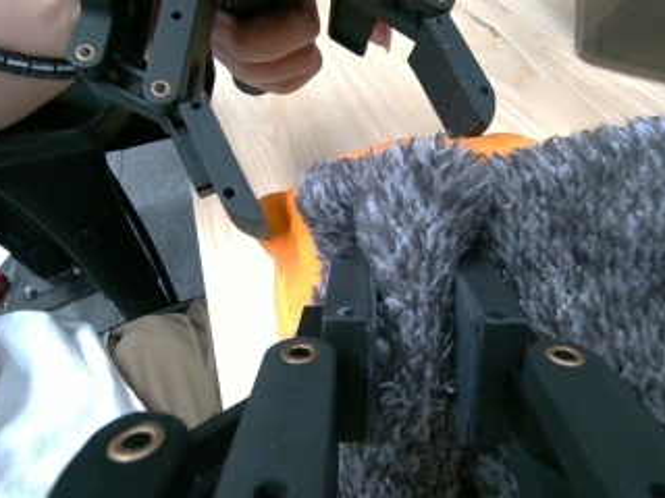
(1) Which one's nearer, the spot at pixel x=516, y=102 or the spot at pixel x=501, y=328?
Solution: Pretty sure it's the spot at pixel x=501, y=328.
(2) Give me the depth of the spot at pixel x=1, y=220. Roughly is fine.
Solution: Maybe 122 cm.
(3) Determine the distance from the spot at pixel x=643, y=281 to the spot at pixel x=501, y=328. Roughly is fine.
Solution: They're about 4 cm apart.
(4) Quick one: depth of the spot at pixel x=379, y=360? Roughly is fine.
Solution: It's 8 cm away.
